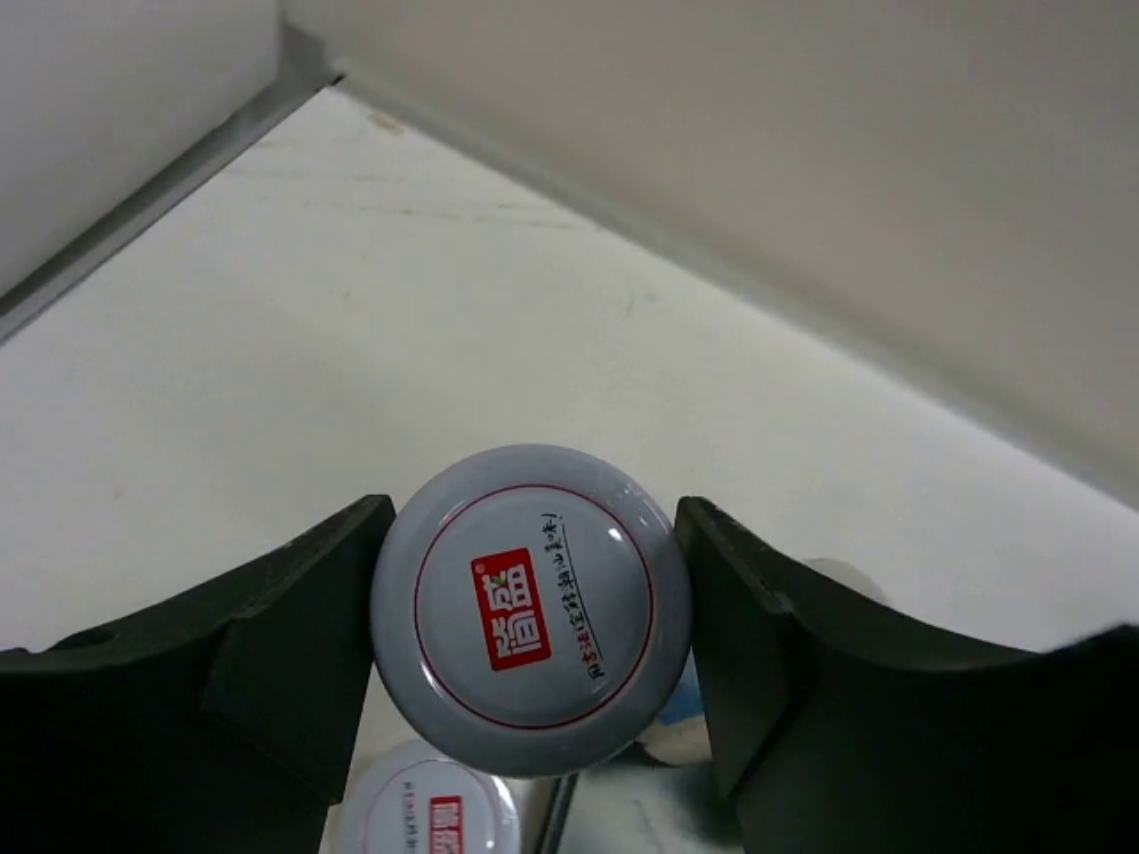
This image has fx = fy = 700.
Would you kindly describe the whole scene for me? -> Two dark gripper fingers are holding a round object with a shiny pale lid over a whitish surface with raised walls. A similar lid and a few partly hidden items are visible near the bottom. The surface has some faint marks and scuffs.
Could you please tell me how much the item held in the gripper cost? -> Sorry, the photo can't show that.
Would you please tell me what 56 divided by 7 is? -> 56 divided by 7 is 8.
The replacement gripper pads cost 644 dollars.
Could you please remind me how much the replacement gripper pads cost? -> The replacement gripper pads cost 644 dollars.
How wide is the silver-lidded jar at x=531, y=607 from the gripper's point of view? -> approx. 60mm
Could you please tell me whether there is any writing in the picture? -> Yes, there is some printed writing in the picture.
